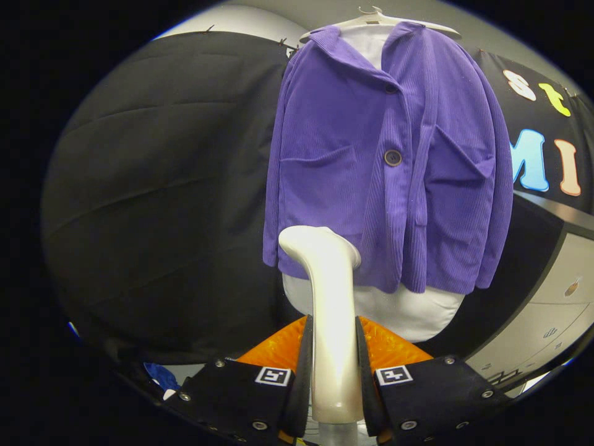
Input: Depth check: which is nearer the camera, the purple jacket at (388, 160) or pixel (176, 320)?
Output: The purple jacket at (388, 160).
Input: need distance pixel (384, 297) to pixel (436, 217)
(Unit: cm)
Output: 14.7 centimetres.
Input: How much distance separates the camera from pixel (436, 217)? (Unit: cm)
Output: 20.4 centimetres.
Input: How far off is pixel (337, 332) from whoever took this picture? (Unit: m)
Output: 0.108 metres.
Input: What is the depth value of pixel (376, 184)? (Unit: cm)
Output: 23.2 centimetres.
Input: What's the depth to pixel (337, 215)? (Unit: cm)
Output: 28.4 centimetres.
